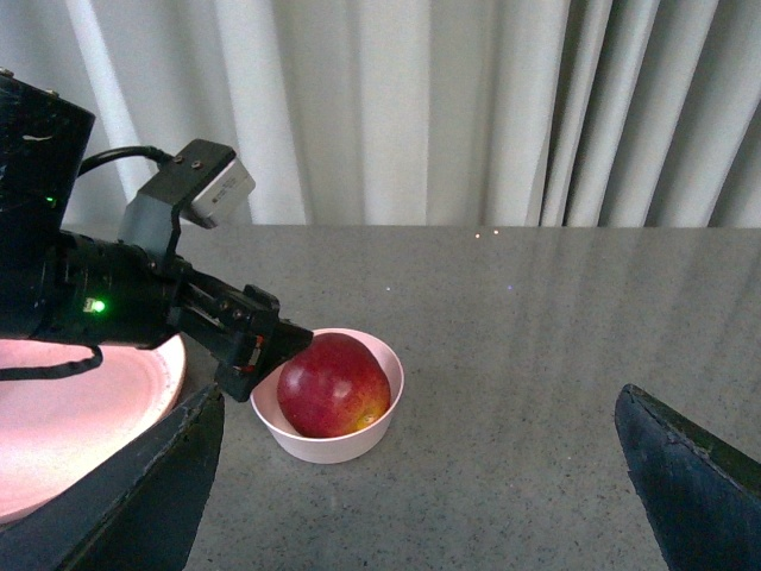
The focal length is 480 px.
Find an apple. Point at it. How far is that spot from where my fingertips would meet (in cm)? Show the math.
Where the fingertips would meet: at (418, 397), depth ≈ 10.0 cm
Apple: at (334, 391), depth ≈ 34.1 cm
Forward = object depth − fingertip depth = 34.1 − 10.0 = 24.1 cm
Right of the fingertips ≈ -4.1 cm
Down from the fingertips ≈ 5.0 cm
Total distance = √(forward² + right² + down²) = √(24.1² + (-4.1)² + 5.0²) = 25.0 cm
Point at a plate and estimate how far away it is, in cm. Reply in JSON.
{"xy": [62, 425], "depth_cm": 39.0}
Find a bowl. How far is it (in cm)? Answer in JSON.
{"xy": [321, 451], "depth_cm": 35.0}
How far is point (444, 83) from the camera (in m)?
0.594
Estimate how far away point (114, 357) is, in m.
0.463
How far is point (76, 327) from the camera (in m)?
0.219
